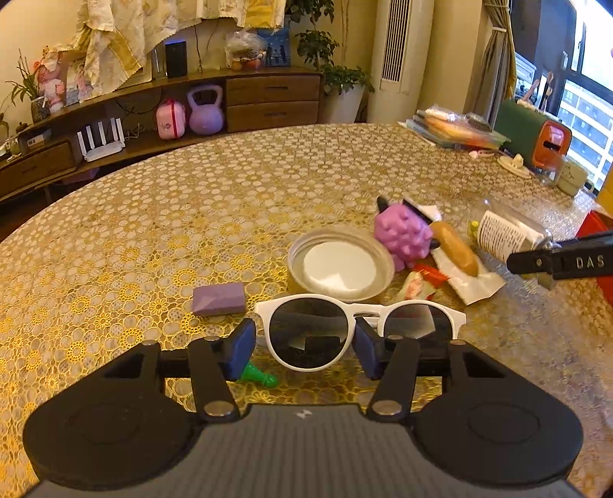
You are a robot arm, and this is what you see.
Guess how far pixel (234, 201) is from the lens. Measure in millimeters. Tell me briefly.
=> Somewhere near 298 millimeters.
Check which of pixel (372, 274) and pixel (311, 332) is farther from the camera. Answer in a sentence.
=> Pixel (372, 274) is farther.
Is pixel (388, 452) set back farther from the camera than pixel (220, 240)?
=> no
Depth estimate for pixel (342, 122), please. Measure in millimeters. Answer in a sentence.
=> It's roughly 1567 millimeters from the lens.
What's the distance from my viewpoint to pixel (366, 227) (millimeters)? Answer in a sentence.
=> That's 278 millimeters.
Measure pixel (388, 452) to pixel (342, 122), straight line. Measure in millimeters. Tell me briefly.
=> About 1747 millimeters, straight-line.
